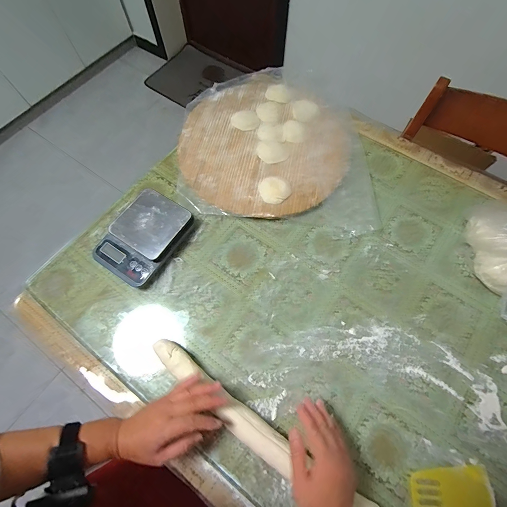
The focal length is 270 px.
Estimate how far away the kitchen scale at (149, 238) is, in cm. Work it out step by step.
Endpoints: (172, 200), (115, 274)
Actual span: about 19.0 cm
Span in pixels = sqrt((172 - 115)^2 + (274 - 200)^2) = 93 px
Distance from the camera = focal length * actual span / span in pixels = 270 * 19.0 / 93 = 55.2 cm
